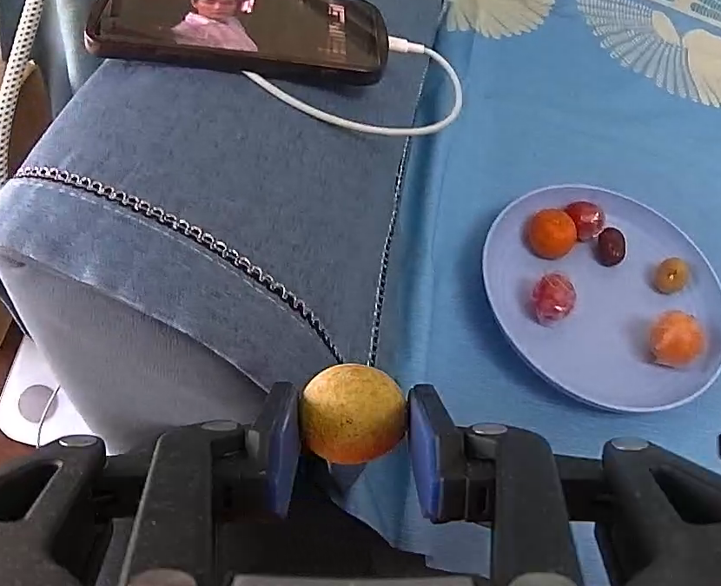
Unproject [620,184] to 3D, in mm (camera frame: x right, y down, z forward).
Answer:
(237, -96, 548)

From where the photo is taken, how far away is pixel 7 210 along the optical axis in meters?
0.255

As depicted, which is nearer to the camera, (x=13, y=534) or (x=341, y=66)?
(x=13, y=534)

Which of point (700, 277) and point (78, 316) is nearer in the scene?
point (78, 316)

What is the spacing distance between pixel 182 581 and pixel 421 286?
0.376 meters

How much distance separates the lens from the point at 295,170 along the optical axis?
30.8 centimetres

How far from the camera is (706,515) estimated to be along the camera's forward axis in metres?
0.081

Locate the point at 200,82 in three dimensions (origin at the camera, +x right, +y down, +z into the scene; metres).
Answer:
(-0.083, -0.107, 0.312)

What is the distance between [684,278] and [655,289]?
25 millimetres

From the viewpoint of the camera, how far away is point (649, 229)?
0.495m

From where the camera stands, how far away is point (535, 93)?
2.010 ft

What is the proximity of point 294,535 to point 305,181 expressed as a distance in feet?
0.572

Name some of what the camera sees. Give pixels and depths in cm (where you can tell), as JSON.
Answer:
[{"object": "white charging cable", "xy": [378, 130]}, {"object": "plate", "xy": [506, 288], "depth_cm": 45.5}, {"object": "phone", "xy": [234, 28], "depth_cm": 32.8}, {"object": "yellow-green round fruit", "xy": [353, 411], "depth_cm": 13.6}]

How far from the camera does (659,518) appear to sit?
0.075 m

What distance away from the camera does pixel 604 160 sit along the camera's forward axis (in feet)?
1.859

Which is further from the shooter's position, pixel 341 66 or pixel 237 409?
pixel 341 66

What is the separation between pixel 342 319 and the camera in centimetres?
31.6

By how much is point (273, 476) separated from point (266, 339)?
166 millimetres
